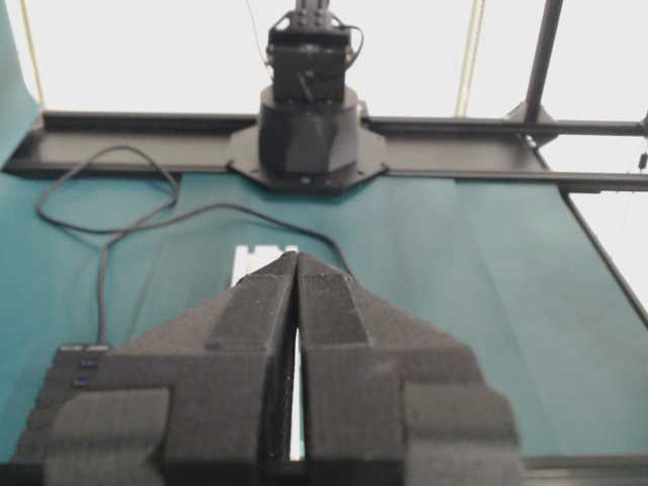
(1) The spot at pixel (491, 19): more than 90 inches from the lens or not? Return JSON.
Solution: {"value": false}
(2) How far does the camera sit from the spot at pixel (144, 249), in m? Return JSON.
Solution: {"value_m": 0.667}
